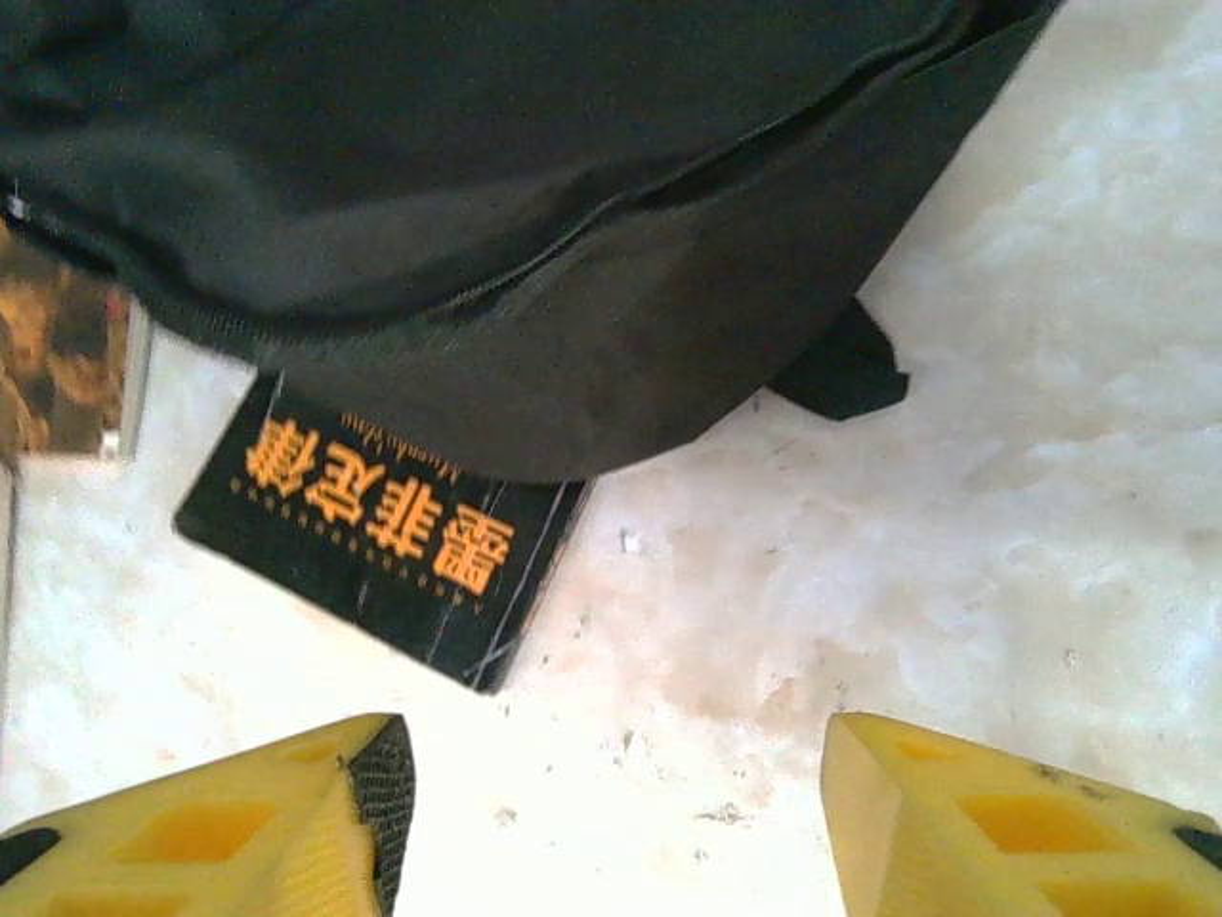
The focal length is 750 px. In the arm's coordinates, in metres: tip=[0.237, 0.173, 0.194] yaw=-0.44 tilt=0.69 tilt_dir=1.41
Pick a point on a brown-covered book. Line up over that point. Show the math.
Brown-covered book: pixel (58, 352)
Going straight down, the gripper lands at: (727, 670)
Offset right in the image ≈ -0.300 m
Offset up in the image ≈ 0.141 m
Image right, in the arm's axes = (cos(yaw), sin(yaw)) = (cos(-0.44), sin(-0.44)) = (0.905, -0.426)
Image up, in the arm's axes = (-sin(yaw), cos(yaw)) = (0.426, 0.905)
Move = offset right * image right + offset up * image up = -0.300 * (0.905, -0.426) + 0.141 * (0.426, 0.905) = (-0.211, 0.255) m
Target = tip + move = (0.237, 0.173) + (-0.211, 0.255) = (0.026, 0.428) m
Length of the move = sqrt((-0.211)^2 + 0.255^2) = 0.331 m
Already lined up (within 0.02 m)? 0.331 >= 0.02, so no
